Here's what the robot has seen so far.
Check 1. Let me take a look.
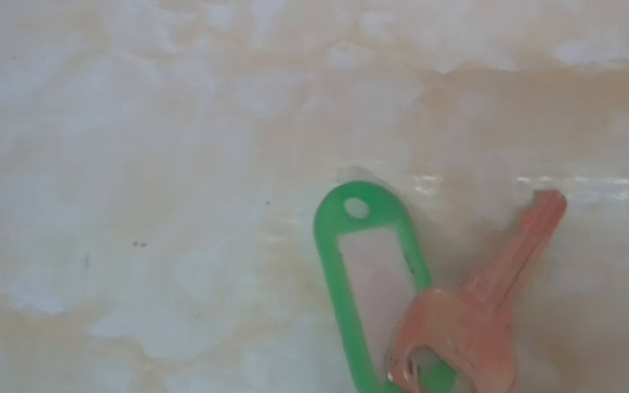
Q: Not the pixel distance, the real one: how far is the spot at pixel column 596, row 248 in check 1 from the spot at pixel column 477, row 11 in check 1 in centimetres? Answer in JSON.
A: {"result_cm": 5.9}
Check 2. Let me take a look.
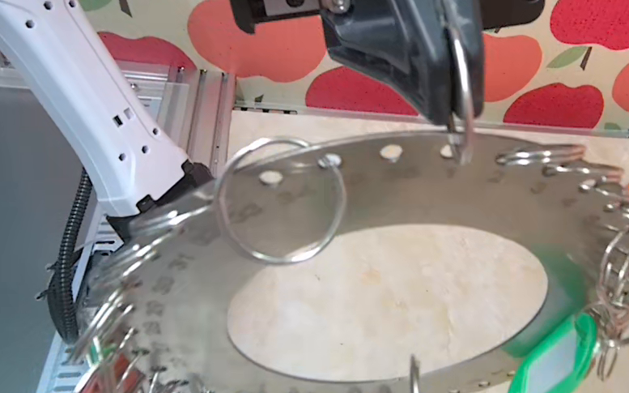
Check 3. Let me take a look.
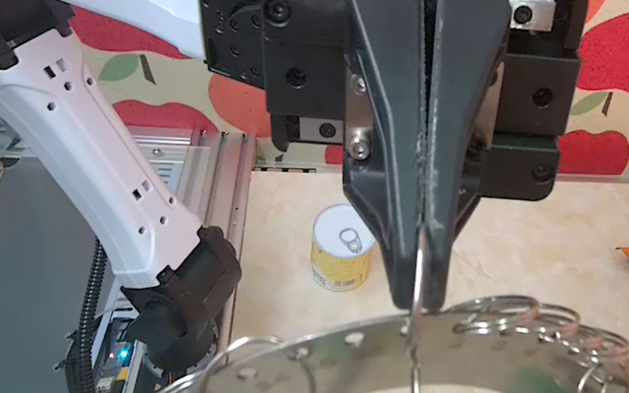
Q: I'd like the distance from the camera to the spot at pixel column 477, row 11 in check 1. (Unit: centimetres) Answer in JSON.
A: {"result_cm": 12.2}
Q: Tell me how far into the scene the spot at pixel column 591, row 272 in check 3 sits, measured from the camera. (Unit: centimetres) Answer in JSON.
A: {"result_cm": 69.2}
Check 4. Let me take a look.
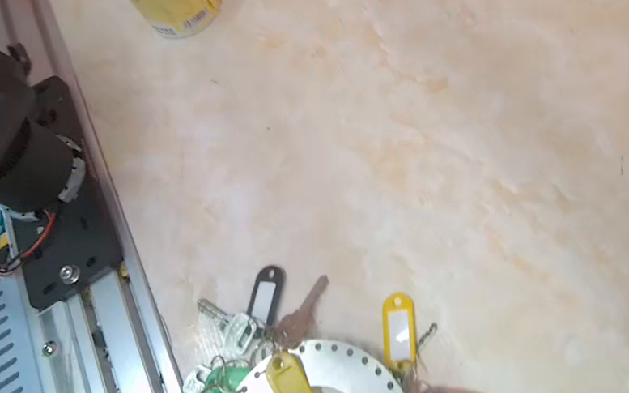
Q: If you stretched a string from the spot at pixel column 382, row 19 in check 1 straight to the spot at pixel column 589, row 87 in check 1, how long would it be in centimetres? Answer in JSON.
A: {"result_cm": 5.2}
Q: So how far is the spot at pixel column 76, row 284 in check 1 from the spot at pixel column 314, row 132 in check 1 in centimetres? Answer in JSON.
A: {"result_cm": 7.2}
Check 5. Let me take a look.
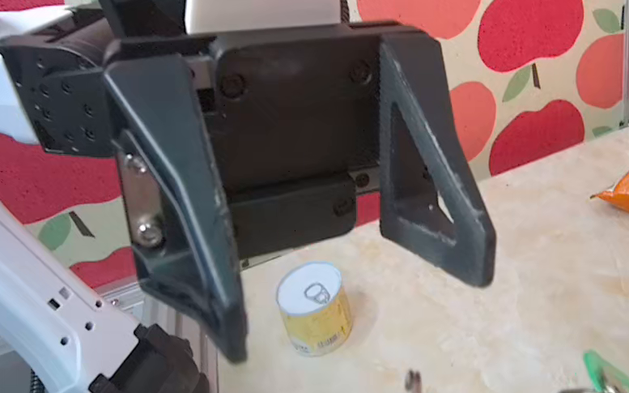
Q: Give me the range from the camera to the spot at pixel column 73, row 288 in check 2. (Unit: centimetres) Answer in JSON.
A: {"result_cm": 60.5}
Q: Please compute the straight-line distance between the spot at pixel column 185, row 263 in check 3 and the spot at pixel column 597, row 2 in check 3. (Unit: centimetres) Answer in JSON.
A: {"result_cm": 59.2}
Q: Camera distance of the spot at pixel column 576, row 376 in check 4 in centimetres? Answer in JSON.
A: {"result_cm": 34.4}
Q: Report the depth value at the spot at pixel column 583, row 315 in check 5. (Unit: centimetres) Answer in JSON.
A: {"result_cm": 56.2}
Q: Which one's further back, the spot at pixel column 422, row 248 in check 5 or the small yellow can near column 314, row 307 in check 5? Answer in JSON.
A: {"result": "small yellow can near column 314, row 307 in check 5"}
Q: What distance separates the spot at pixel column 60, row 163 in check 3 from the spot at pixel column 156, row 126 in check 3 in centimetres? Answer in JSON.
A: {"result_cm": 40.5}
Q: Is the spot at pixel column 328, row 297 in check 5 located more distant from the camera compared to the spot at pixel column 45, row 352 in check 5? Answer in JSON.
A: {"result": true}
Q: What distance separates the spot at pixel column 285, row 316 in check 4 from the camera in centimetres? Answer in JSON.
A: {"result_cm": 41.9}
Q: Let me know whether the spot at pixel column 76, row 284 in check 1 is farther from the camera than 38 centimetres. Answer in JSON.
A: {"result": false}
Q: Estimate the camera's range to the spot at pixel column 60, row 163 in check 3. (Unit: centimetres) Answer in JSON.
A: {"result_cm": 44.3}
